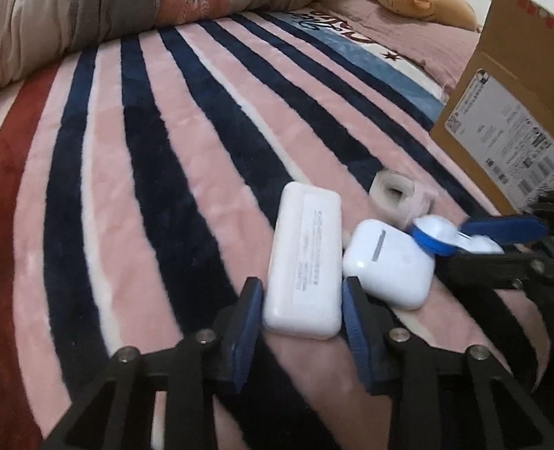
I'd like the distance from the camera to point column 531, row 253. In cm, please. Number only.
8.6

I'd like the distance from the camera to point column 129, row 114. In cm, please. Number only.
19.8

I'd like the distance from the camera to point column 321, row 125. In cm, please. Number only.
21.3

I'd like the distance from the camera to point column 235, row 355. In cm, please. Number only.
7.4

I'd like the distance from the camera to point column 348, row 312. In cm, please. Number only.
10.2

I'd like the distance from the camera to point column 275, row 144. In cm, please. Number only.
19.1

